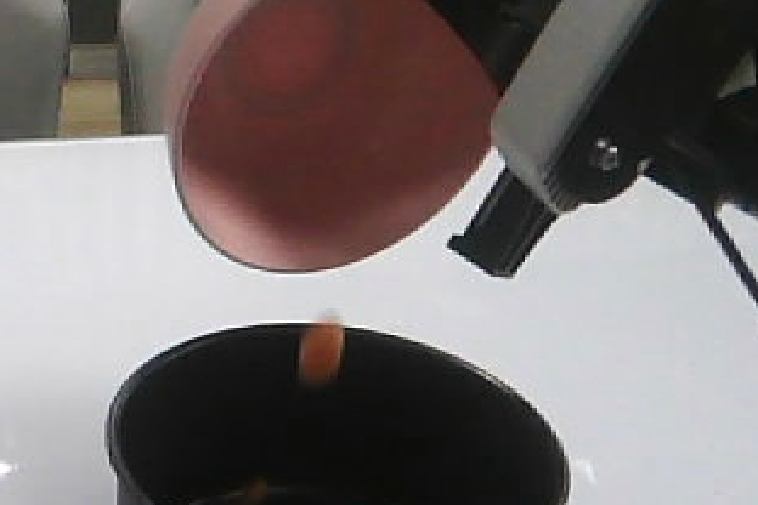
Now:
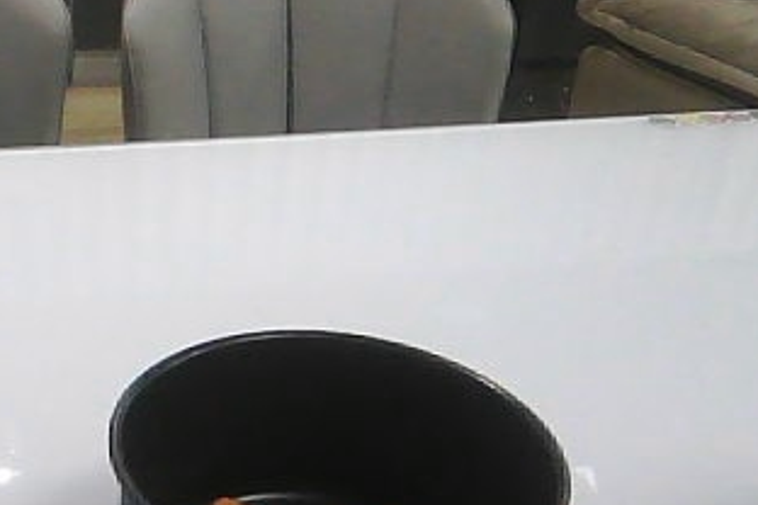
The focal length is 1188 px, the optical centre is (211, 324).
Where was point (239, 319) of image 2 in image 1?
[237, 312]
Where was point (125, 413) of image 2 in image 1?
[122, 408]
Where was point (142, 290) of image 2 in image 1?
[139, 283]
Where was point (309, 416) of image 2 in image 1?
[308, 410]
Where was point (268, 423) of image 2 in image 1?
[267, 417]
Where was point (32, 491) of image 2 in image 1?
[30, 485]
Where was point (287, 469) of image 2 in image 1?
[286, 463]
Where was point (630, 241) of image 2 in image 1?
[629, 235]
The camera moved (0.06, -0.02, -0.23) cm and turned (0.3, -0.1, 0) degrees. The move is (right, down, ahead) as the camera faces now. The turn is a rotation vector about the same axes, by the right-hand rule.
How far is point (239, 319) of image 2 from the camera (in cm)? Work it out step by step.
Same point in image 1: (237, 312)
Lens distortion: small
With the camera's turn undone = (237, 312) rotated by (-0.3, 0.1, 0) degrees = (239, 318)
Shift in y = 318 − 319 = -1 px, too small to triangulate
Depth ≈ 70.7 cm
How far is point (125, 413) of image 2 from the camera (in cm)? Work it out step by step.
Same point in image 1: (122, 408)
Lens distortion: small
With the camera's turn undone = (122, 408) rotated by (-0.3, 0.1, 0) degrees = (124, 414)
Shift in x = 124 − 125 = -1 px, too small to triangulate
Depth ≈ 44.6 cm
